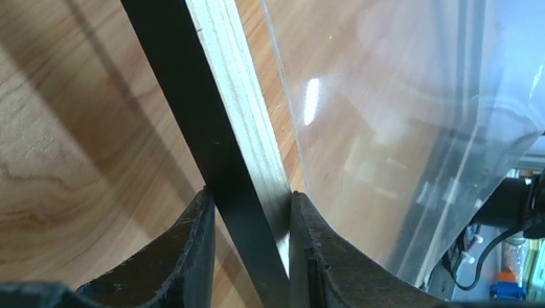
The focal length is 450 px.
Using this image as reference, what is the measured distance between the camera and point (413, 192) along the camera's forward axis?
0.408 metres

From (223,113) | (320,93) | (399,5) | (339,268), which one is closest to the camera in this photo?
(339,268)

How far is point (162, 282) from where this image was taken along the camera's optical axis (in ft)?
0.250

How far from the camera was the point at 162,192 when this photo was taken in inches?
6.34

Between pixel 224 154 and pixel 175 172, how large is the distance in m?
0.048

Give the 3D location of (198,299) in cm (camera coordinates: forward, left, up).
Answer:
(9.1, 1.5, -2.9)

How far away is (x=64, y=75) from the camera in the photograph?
0.411ft

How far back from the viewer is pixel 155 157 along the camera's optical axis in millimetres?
156

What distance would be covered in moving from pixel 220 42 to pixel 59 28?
0.167 ft

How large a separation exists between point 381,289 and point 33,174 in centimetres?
9.6

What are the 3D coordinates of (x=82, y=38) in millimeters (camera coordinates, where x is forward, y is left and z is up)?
(129, 55, 34)

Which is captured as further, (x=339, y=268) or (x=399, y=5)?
(x=399, y=5)

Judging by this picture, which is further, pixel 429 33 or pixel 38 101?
pixel 429 33

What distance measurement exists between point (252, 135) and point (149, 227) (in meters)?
0.060

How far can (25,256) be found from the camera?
12.1 centimetres

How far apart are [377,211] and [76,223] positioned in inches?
9.73

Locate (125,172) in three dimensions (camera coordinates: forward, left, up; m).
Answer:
(0.146, 0.048, -0.006)

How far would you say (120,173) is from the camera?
14.5 centimetres

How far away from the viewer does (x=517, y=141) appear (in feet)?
1.790

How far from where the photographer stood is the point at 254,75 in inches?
4.61

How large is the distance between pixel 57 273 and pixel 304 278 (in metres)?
0.078

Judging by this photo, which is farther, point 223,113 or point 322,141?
point 322,141

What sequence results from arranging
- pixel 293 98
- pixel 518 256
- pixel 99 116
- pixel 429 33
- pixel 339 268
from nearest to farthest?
pixel 339 268 < pixel 99 116 < pixel 293 98 < pixel 429 33 < pixel 518 256
